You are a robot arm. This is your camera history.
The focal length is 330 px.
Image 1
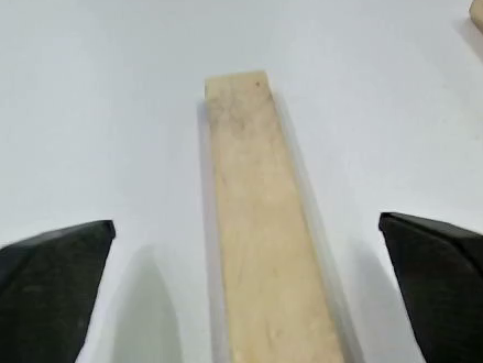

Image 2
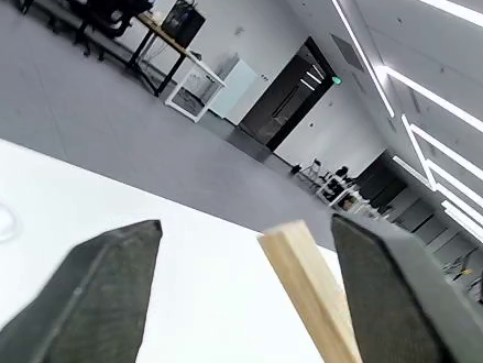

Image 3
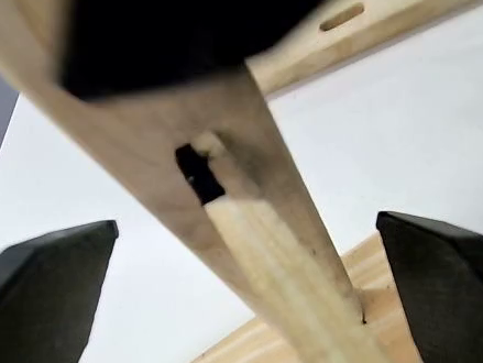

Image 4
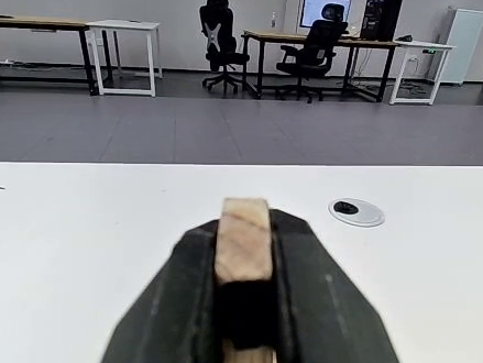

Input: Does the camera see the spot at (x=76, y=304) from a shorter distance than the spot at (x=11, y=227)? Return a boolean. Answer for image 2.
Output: True
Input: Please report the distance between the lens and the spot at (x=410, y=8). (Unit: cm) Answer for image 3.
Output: Roughly 25.1 centimetres.
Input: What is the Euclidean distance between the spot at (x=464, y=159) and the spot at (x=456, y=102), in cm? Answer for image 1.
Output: Roughly 3.3 centimetres.
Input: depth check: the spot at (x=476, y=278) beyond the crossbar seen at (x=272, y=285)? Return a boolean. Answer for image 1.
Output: False
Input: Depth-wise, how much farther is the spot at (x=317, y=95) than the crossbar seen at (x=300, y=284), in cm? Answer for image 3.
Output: Roughly 19.5 centimetres.
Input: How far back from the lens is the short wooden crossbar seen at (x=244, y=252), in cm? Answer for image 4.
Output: Roughly 7.0 centimetres.
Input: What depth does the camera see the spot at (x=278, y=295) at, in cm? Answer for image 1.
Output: Roughly 8.9 centimetres.
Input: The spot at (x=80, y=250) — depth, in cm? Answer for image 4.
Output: Roughly 24.9 centimetres.
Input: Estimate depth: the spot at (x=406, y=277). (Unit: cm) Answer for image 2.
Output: Roughly 6.2 centimetres.
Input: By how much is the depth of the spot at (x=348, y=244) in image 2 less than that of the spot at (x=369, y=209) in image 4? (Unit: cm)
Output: 26.5 centimetres.
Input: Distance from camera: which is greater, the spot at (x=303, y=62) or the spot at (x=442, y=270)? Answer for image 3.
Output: The spot at (x=303, y=62).
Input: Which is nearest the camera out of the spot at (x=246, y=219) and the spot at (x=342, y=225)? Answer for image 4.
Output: The spot at (x=246, y=219).
